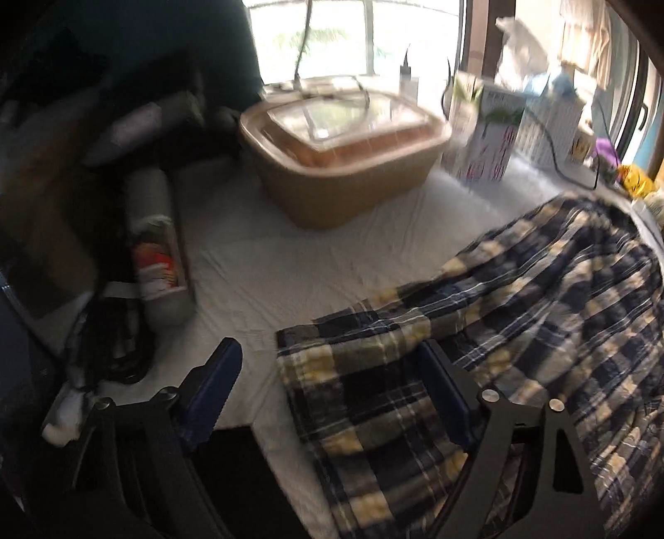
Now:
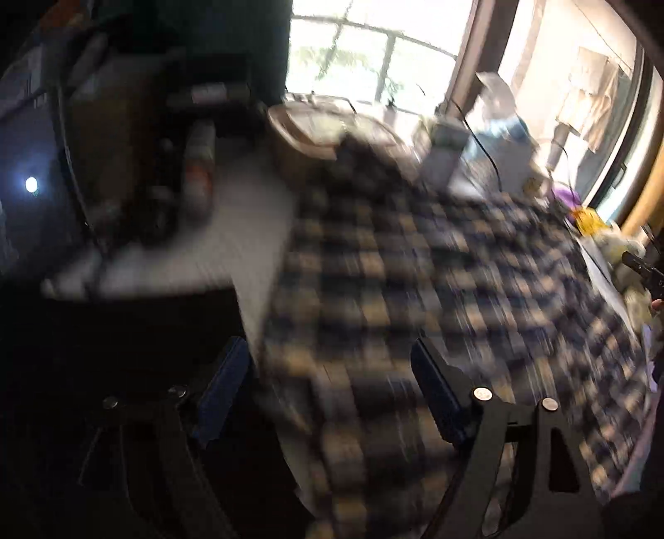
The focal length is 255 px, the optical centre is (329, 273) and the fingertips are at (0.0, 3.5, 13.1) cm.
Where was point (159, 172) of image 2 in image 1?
[114, 257]
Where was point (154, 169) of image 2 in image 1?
[110, 248]
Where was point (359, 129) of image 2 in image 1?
[374, 112]
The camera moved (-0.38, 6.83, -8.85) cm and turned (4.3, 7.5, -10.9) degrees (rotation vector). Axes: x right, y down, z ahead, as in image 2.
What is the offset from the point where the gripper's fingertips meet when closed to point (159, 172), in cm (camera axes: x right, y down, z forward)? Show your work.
Same point in image 1: (114, 257)
Lens distortion: too large to triangulate
Estimated depth ≈ 21.0 cm
Right of the camera ≈ -17.9 cm
Down from the camera ≈ -10.7 cm
Offset = (right, down, depth) - fingertips = (-17.9, -10.7, 21.0) - (0.0, 3.5, 13.1) = (-17.9, -14.2, 7.9) cm
If I closed now, would that point be between the fingertips? no
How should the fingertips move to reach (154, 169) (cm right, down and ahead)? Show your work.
Same point in image 1: (110, 248)
Lens distortion: too large to triangulate
Estimated depth ≈ 21.3 cm
Right of the camera ≈ -19.1 cm
Down from the camera ≈ -11.4 cm
Offset = (right, down, depth) - fingertips = (-19.1, -11.4, 21.3) - (0.0, 3.5, 13.1) = (-19.1, -14.9, 8.2) cm
If I closed now, would that point be between the fingertips? no
